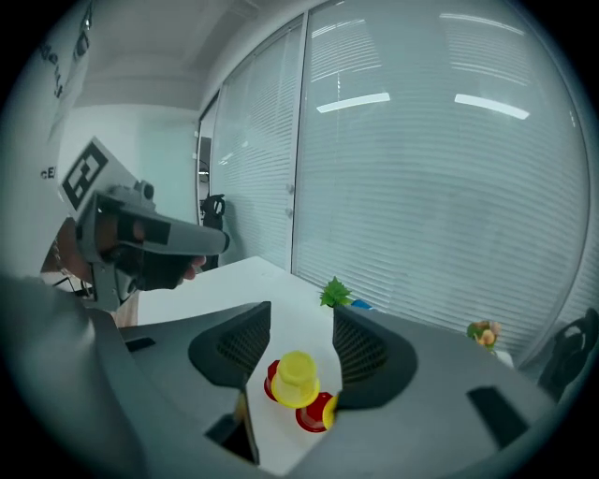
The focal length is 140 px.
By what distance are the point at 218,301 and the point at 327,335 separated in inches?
14.35

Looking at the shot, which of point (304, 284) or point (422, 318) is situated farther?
point (304, 284)

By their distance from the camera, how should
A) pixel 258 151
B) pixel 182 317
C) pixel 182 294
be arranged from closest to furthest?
pixel 182 317
pixel 182 294
pixel 258 151

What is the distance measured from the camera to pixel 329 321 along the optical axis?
0.384 metres

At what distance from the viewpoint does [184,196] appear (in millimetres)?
1700

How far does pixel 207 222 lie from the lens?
3.219ft

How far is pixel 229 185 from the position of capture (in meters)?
0.939

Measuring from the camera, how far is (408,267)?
0.353m

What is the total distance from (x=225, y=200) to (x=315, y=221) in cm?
84.8

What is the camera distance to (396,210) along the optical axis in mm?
355

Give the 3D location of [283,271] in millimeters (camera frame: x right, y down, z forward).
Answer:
(-81, 163, 648)

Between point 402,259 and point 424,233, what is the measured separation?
0.318ft

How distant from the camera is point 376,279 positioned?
0.423 meters

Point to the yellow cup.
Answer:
(298, 378)

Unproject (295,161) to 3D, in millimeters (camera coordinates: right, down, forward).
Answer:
(-21, -297, 520)

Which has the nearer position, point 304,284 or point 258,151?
point 304,284

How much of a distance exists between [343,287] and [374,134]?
47.8cm

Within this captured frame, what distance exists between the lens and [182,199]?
168.6 cm
